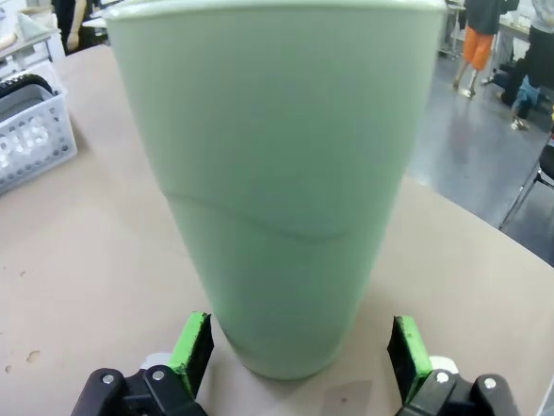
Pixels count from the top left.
**Identify whichever of point (45, 325) and point (55, 268) lies farther from the camera. Format: JSON**
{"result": "point (55, 268)"}

**i need the depth for point (371, 203)
In millimetres, please. Format: JSON**
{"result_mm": 87}

**Point (392, 389) and point (55, 268): distance? In millimetres, please. Format: JSON**
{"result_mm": 236}

**Point (131, 386) — depth? In millimetres, please. Format: JSON**
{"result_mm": 90}

